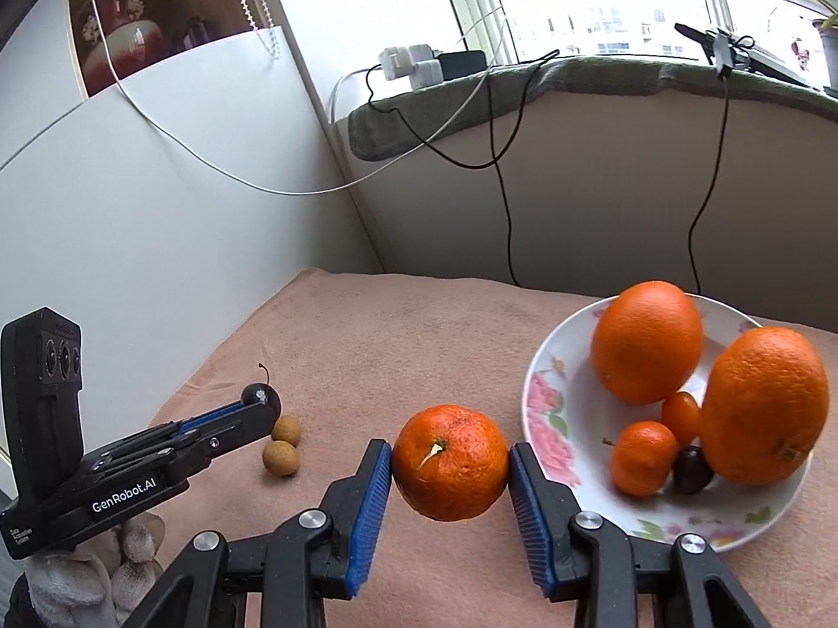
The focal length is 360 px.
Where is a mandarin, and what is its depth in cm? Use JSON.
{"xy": [450, 462], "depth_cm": 10.2}
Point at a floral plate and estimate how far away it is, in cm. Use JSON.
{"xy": [555, 424], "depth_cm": 18.8}
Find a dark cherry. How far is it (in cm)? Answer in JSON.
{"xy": [693, 471], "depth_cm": 14.1}
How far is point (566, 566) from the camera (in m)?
0.07
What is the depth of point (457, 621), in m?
0.14
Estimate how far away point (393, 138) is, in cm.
41.7
